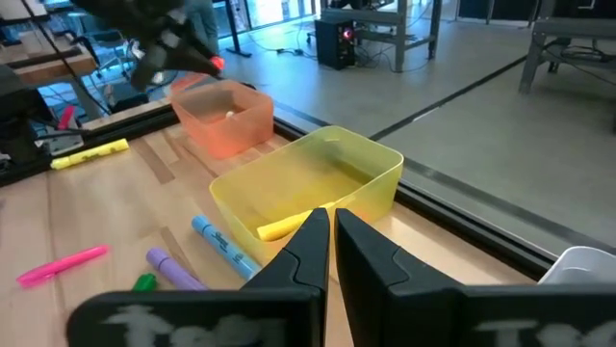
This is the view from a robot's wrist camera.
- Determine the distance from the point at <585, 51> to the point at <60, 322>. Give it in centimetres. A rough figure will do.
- 318 cm or so.
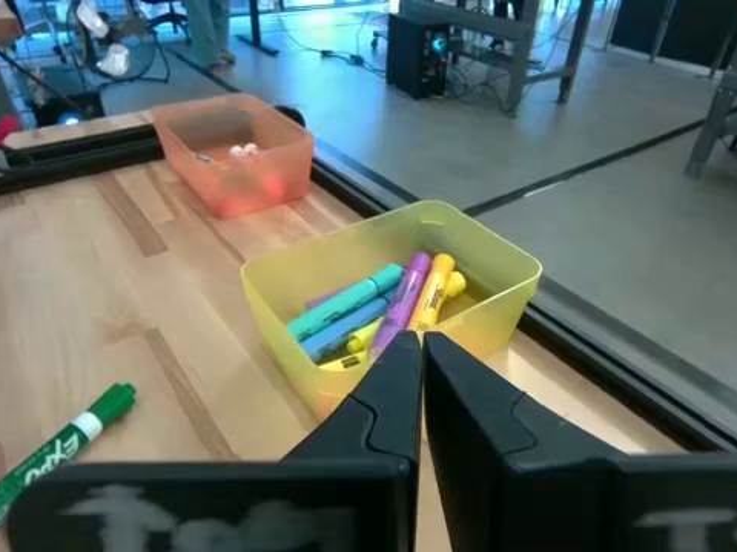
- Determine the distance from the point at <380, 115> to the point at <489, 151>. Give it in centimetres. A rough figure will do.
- 76 cm or so.
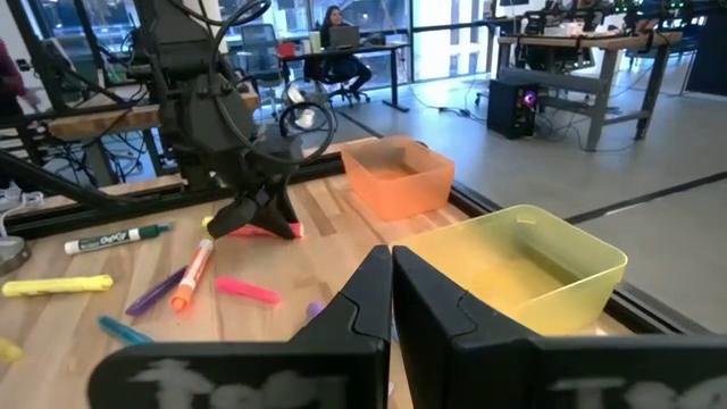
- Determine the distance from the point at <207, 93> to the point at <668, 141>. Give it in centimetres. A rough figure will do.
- 372 cm or so.
